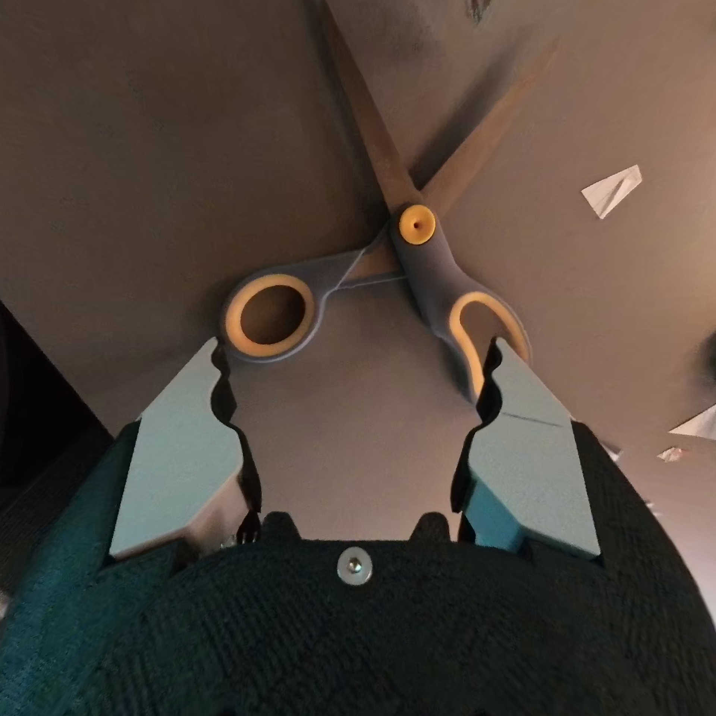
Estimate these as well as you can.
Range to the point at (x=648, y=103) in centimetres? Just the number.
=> 14.6
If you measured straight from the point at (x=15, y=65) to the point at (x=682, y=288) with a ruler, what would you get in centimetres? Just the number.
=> 33.7
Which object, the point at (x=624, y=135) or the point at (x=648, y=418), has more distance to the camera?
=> point at (x=648, y=418)
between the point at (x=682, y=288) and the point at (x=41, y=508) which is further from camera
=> point at (x=41, y=508)
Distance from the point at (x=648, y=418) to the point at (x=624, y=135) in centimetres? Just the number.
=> 15.7
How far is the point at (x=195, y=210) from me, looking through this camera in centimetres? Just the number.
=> 14.3
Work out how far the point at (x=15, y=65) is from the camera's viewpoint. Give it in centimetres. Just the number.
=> 12.6
